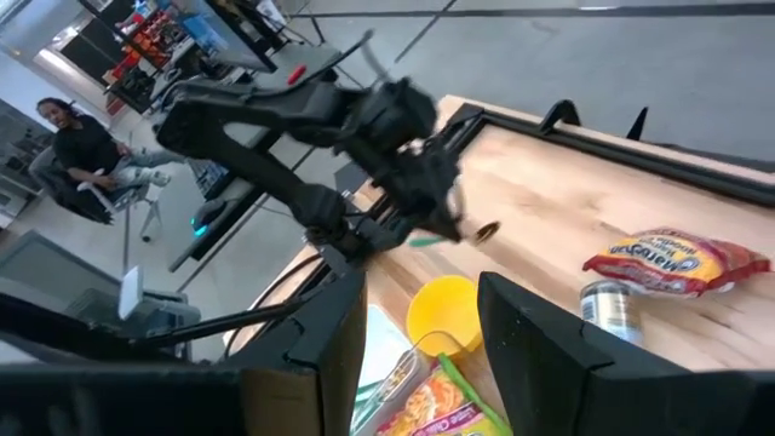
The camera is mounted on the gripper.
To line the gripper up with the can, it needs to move 9 inches to the right.
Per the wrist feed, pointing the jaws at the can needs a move down.
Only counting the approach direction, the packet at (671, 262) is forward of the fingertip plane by 11 inches.
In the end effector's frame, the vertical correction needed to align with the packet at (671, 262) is 5 inches down.
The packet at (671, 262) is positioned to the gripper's right.
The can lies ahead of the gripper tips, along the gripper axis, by 11 inches.
